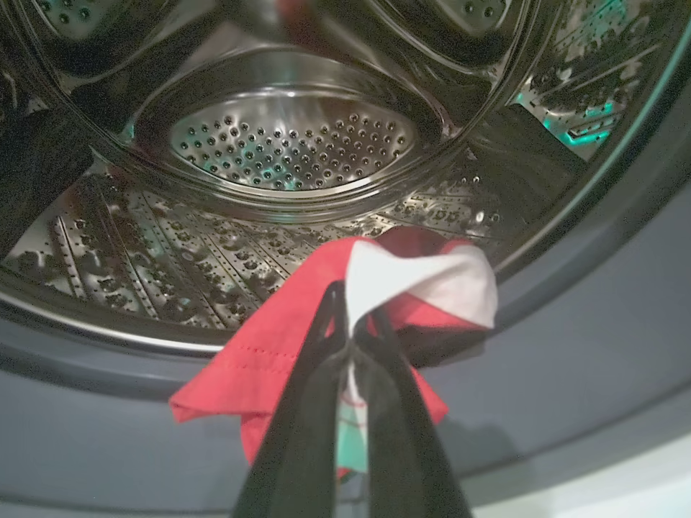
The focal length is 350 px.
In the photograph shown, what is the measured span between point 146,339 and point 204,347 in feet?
0.093

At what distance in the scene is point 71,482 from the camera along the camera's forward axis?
133 millimetres

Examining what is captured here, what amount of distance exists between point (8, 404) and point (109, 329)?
0.155ft

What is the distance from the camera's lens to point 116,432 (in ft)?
0.492

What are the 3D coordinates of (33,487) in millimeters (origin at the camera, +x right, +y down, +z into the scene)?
(-114, 83, 127)

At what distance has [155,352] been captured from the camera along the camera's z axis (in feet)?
0.596

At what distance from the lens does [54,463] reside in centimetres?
13.5

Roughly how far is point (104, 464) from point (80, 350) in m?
0.056

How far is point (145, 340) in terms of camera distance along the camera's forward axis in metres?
0.180

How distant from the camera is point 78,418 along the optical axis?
14.8 centimetres

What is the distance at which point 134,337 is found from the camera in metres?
0.179

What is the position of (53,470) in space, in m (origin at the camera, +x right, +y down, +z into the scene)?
(-0.110, 0.080, 0.133)

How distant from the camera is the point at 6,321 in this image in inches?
6.23

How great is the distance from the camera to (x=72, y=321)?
6.78 inches

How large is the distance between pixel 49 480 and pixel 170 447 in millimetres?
42

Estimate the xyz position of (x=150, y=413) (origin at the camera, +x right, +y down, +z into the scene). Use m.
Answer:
(-0.086, 0.069, 0.159)
